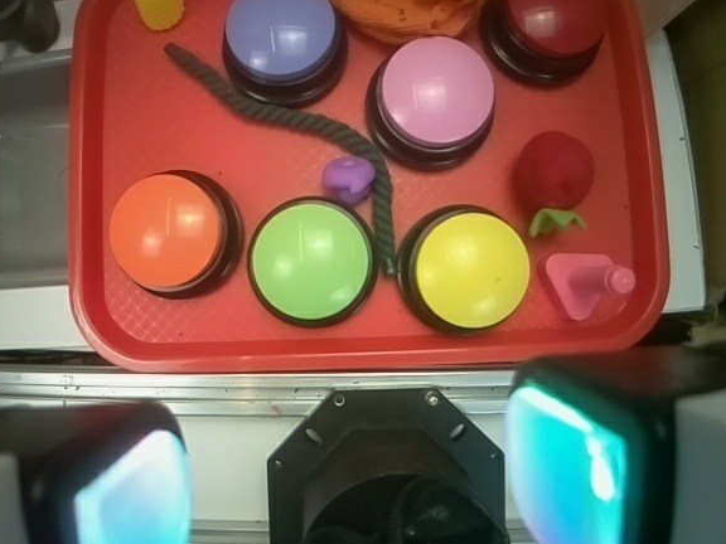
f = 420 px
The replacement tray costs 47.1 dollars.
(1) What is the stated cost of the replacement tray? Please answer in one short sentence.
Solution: The replacement tray costs 47.1 dollars.
(2) How far is the yellow button at pixel (472, 268) from me, looking through this camera?
Solution: roughly 9.9 in
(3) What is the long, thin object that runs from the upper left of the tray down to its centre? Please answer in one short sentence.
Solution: It is a dark green rope.
(4) how far between point (170, 377) and point (458, 54)
Solution: roughly 11.2 in
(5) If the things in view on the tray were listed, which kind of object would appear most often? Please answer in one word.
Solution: Buttons
(6) Need depth of the red tray at pixel (115, 131) from the camera.
Solution: roughly 11.2 in
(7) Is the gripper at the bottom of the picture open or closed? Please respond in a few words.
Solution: The gripper is open.
(8) Compute the depth of the red button at pixel (556, 13) in camera coordinates.
Solution: roughly 10.3 in
